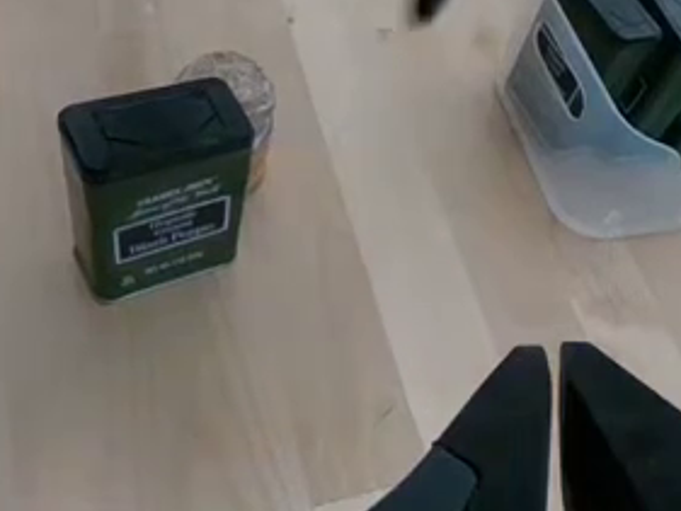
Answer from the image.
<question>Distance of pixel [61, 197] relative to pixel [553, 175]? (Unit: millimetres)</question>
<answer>225 millimetres</answer>
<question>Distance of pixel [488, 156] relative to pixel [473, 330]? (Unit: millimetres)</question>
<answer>107 millimetres</answer>
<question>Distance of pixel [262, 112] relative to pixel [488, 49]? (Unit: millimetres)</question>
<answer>180 millimetres</answer>
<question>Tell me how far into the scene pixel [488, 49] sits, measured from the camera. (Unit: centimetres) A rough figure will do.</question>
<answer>46 centimetres</answer>
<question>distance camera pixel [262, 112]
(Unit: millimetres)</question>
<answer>336 millimetres</answer>
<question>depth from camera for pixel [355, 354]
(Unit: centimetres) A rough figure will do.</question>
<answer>33 centimetres</answer>
